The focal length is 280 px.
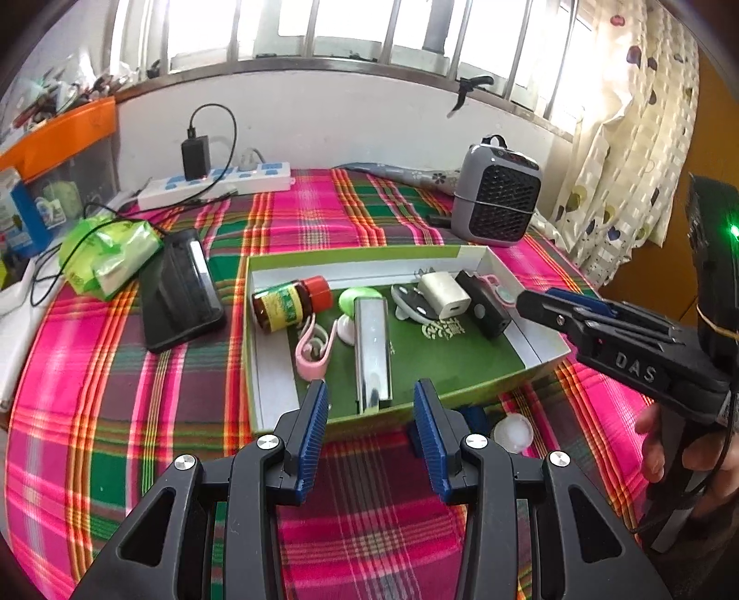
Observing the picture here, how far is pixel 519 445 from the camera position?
0.496 ft

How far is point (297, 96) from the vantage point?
37.8cm

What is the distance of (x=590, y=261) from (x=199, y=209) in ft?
3.37

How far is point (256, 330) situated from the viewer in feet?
0.66

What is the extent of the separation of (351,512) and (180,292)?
0.21 meters

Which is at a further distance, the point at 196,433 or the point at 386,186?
the point at 386,186

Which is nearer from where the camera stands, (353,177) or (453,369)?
(453,369)

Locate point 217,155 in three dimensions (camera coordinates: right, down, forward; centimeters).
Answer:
(-28.1, -29.6, 41.6)

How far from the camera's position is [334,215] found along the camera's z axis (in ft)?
1.14

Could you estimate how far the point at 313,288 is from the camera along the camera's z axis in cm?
20.3

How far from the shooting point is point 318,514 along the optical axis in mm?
126

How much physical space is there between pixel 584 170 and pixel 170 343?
733 millimetres

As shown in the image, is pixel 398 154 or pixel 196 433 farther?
pixel 398 154

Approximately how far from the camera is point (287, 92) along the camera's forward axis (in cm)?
36.8

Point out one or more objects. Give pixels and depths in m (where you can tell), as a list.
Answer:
- brown bottle (289, 305): 0.190 m
- green box (462, 390)
- green tray (545, 344): 0.217 m

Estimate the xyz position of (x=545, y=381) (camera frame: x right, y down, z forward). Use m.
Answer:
(0.154, 0.059, 0.209)

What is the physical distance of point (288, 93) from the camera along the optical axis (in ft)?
1.22

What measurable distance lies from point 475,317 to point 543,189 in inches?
23.86
